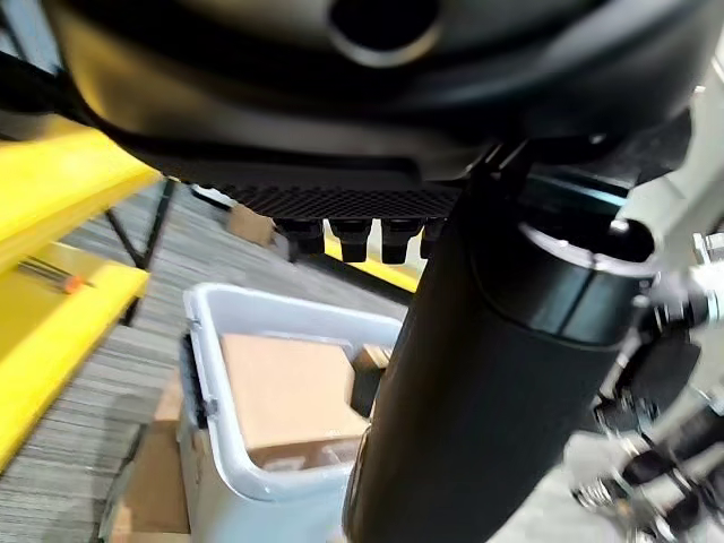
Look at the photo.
Does the spot at x=519, y=395 lie beyond 110 millimeters of the camera?
Options: No | Yes
No
How far apart, point to point, are the spot at x=189, y=109 and the spot at x=112, y=440?
Options: 520 millimeters | 1022 millimeters
1022 millimeters
I'm trying to tell which is farther from the camera, the spot at x=189, y=109 or the spot at x=194, y=355.
Options: the spot at x=189, y=109 | the spot at x=194, y=355
the spot at x=194, y=355
Please estimate how far the spot at x=460, y=454 lies from the spot at x=519, y=395.
Options: 20 millimeters | 174 millimeters | 85 millimeters | 41 millimeters
20 millimeters
Say the depth of the spot at x=206, y=448.
Options: 405 millimeters | 226 millimeters
405 millimeters
what is the distance from camera to the spot at x=112, y=440 minus the distance to the spot at x=460, y=454
Options: 714 millimeters | 350 millimeters
714 millimeters
How far away does the spot at x=387, y=172 sit from the point where this was shot?
Options: 60 millimeters | 33 millimeters | 10 millimeters | 18 millimeters
60 millimeters
In three-dimensional space, how far apart are the spot at x=206, y=448 and the spot at x=194, y=355?
Options: 72 millimeters | 158 millimeters
158 millimeters
